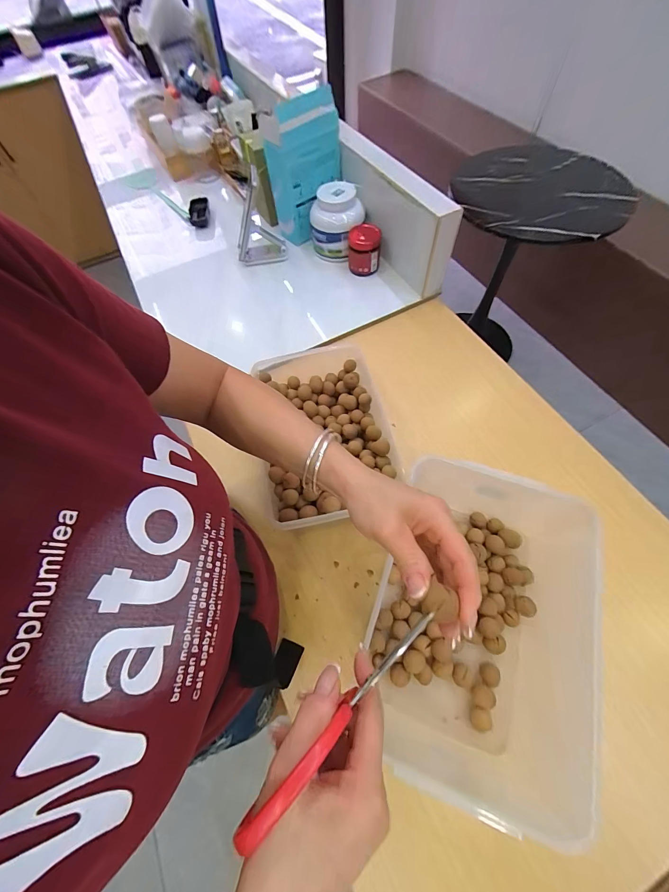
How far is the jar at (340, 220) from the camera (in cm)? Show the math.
Endpoints: (337, 180), (337, 261)
Real size ~ 18.0 cm
Size in the image = 261 - 180 = 81 px
Focal length ~ 320 px
Depth = focal length * real size / size in the image = 320 * 18.0 / 81 = 71.1 cm
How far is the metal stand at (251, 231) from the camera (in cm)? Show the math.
Endpoints: (253, 165), (253, 266)
Real size ~ 22.4 cm
Size in the image = 266 - 165 = 101 px
Depth = focal length * real size / size in the image = 320 * 22.4 / 101 = 71.0 cm
